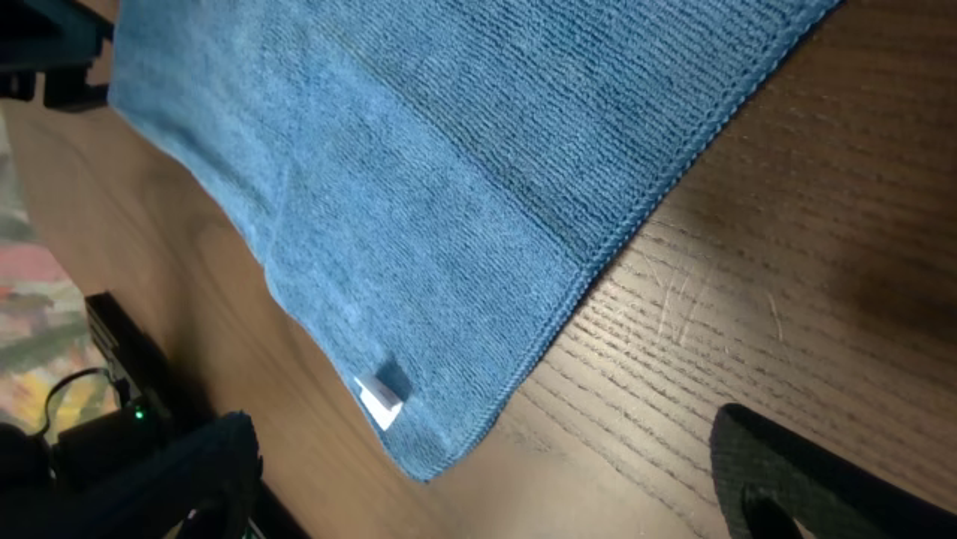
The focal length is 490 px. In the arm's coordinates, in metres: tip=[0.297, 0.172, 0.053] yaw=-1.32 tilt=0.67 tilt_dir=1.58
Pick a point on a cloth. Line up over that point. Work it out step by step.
Cloth: at (437, 147)
Spot straight below the gripper: (610, 337)
Offset right in the picture ≈ -0.065 m
Offset up in the picture ≈ 0.054 m
Picture right, in the arm's axes = (cos(yaw), sin(yaw)) = (cos(-1.32), sin(-1.32)) = (0.248, -0.969)
Picture up, in the arm's axes = (-sin(yaw), cos(yaw)) = (0.969, 0.248)
Move = offset right × picture right + offset up × picture up = -0.065 × (0.248, -0.969) + 0.054 × (0.969, 0.248) = (0.036, 0.076) m
Target = tip + move = (0.297, 0.172) + (0.036, 0.076) = (0.333, 0.248) m
Length of the move = √(0.036² + 0.076²) = 0.084 m
Lined up to begin with (within 0.02 m)? 0.084 ≥ 0.02, so no
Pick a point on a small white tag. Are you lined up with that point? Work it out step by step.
Small white tag: at (383, 404)
Spot straight below the gripper: (610, 337)
Offset right in the picture ≈ -0.100 m
Offset up in the picture ≈ -0.059 m
Picture right, in the arm's axes = (cos(yaw), sin(yaw)) = (cos(-1.32), sin(-1.32)) = (0.248, -0.969)
Picture up, in the arm's axes = (-sin(yaw), cos(yaw)) = (0.969, 0.248)
Move = offset right × picture right + offset up × picture up = -0.100 × (0.248, -0.969) + (-0.059) × (0.969, 0.248) = (-0.082, 0.082) m
Target = tip + move = (0.297, 0.172) + (-0.082, 0.082) = (0.215, 0.254) m
Length of the move = √((-0.082)² + 0.082²) = 0.116 m
Lined up (within 0.02 m)? 0.116 ≥ 0.02, so no
